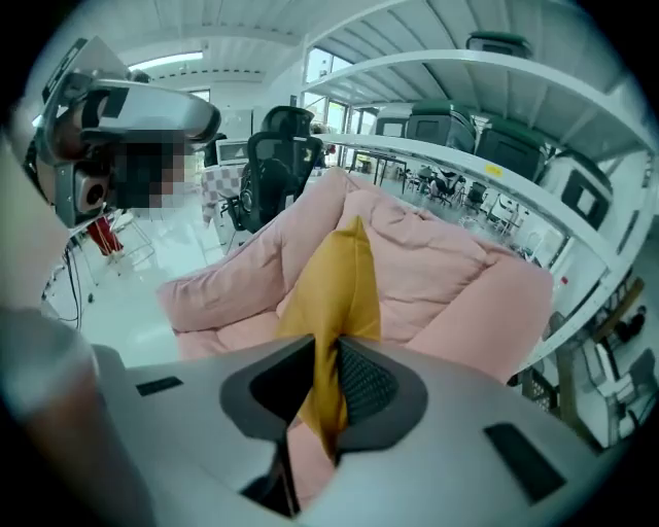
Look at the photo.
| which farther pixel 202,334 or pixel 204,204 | Pixel 204,204. |
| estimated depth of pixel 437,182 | 3.19m. |
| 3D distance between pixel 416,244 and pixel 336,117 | 5.68m. |
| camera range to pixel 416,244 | 0.28m. |
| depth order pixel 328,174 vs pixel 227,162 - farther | Pixel 227,162. |
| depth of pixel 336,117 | 3.87m. |
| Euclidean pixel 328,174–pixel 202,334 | 0.63m. |
